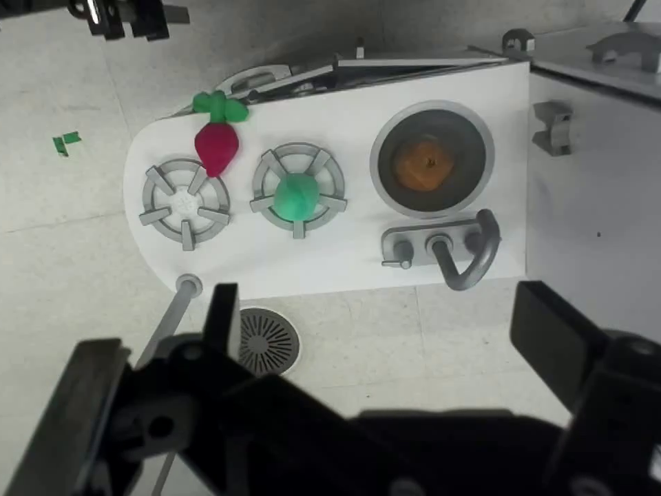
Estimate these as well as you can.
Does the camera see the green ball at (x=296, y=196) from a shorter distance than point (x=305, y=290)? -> yes
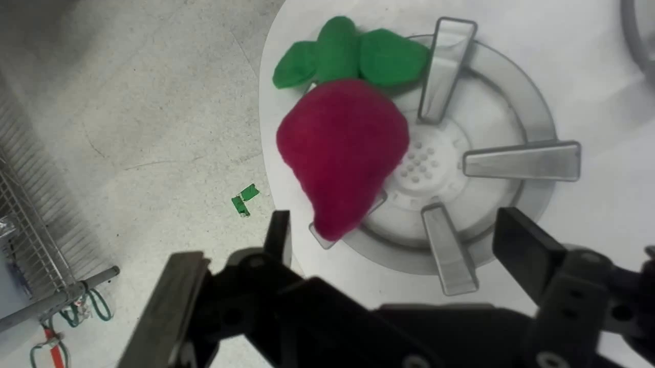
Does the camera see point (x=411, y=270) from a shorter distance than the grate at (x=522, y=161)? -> no
